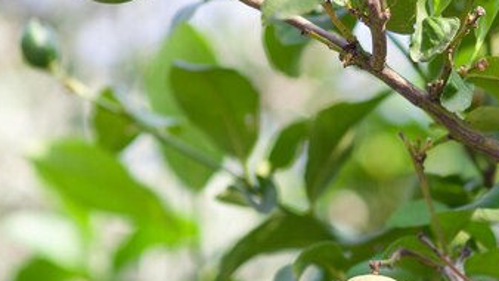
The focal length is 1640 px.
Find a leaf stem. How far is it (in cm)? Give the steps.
Pixel: (424, 185)
Endpoints: (402, 132), (445, 250)
Size in pixels = √((445 − 402)² + (250 − 132)²) = 126 px
Real size ≈ 7.4 cm
Distance from the camera = focal length × real size ÷ size in pixels = 1640 × 7.4 ÷ 126 = 96.3 cm
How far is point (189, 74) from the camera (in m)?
1.221
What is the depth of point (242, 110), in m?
1.230
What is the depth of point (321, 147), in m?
1.191
